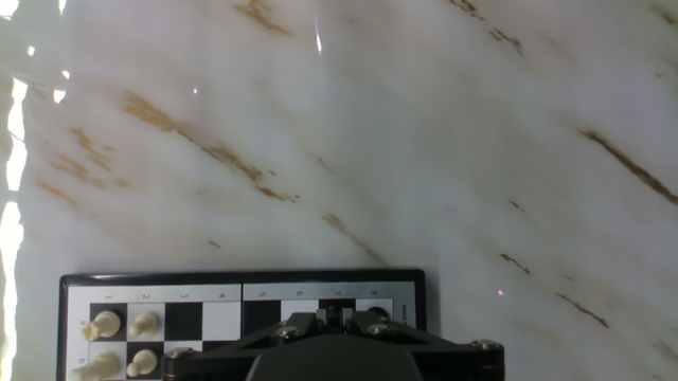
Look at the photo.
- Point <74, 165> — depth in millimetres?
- 307 mm, roughly.
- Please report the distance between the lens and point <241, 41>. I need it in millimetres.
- It's 314 mm away.
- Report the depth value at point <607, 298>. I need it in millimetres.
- Looks like 303 mm.
